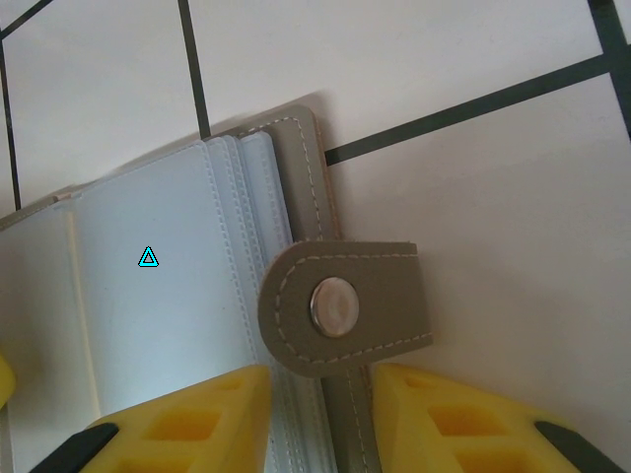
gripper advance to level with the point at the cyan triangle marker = 1.1 inches.
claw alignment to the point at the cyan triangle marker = 1.9 inches to the left, then 0.8 inches up.
